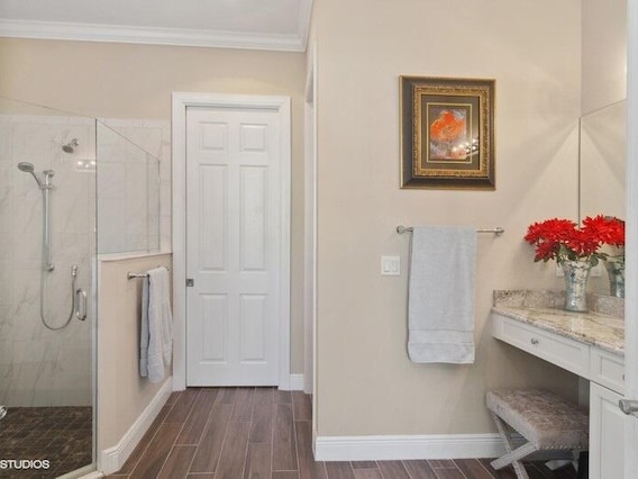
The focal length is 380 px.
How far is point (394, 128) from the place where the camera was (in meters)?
2.18

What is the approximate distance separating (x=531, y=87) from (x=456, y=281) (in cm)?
125

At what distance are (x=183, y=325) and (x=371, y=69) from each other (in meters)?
2.42

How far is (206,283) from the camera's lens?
3168 mm

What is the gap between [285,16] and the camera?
288cm

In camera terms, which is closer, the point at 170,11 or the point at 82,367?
the point at 82,367

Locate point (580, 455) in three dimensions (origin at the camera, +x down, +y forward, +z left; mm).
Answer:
(1060, 1870, -1278)

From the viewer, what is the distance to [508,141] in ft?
7.37

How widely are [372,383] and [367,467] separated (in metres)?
0.44

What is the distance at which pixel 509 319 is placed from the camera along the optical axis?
2.10m

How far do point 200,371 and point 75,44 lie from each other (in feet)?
9.43

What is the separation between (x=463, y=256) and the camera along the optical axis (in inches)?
83.9

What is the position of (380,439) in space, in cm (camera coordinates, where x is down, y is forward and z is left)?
(115, 217, -35)

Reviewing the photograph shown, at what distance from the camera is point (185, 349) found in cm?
315

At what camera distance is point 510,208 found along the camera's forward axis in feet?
7.37

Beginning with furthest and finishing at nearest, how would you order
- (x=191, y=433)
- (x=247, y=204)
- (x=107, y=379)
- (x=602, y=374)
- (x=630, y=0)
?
1. (x=247, y=204)
2. (x=191, y=433)
3. (x=107, y=379)
4. (x=602, y=374)
5. (x=630, y=0)

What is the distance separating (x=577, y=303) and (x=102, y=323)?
2.57 metres

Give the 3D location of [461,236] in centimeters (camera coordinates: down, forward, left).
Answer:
(-2, 213, -80)

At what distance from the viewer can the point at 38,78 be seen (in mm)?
2987

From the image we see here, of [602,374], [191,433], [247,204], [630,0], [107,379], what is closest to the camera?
[630,0]

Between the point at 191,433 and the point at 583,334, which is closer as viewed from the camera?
the point at 583,334

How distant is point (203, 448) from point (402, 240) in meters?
1.73

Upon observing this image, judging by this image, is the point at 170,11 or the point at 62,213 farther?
the point at 170,11
